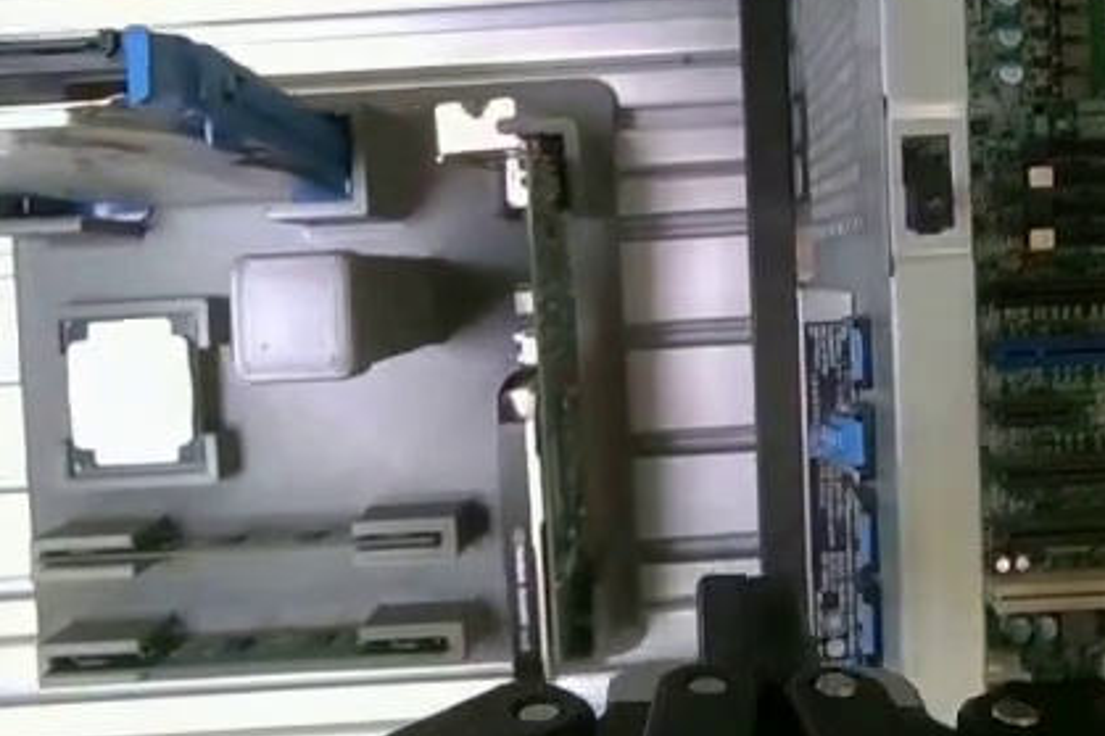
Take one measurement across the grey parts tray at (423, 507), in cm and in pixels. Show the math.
True size ≈ 21.6 cm
Opposite edges: (24, 401), (622, 373)
Apparent size = √((622 − 24)² + (401 − 373)²) = 599 px
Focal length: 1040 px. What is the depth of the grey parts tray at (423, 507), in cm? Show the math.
Distance from the camera = focal length × true size ÷ apparent size = 1040 × 21.6 ÷ 599 = 37.5 cm
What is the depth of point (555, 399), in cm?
31.2
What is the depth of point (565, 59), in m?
0.379
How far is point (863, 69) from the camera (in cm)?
22.6
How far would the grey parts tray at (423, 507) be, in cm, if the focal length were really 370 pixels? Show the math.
Distance from the camera = focal length × true size ÷ apparent size = 370 × 21.6 ÷ 599 = 13.3 cm
